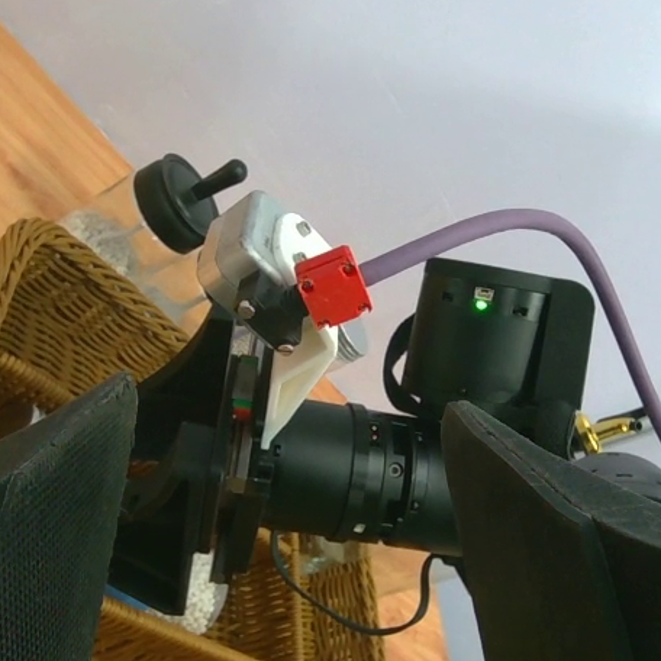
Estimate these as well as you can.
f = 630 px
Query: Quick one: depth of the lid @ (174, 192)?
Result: It's 39.2 centimeters away.
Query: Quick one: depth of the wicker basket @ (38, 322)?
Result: It's 38.2 centimeters away.
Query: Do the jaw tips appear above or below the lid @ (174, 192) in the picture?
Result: In the picture, the jaw tips are below the lid @ (174, 192).
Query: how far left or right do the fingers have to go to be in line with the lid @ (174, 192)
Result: Best guess: 8.2 centimeters left.
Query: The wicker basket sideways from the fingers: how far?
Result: Just about 16.2 centimeters left.
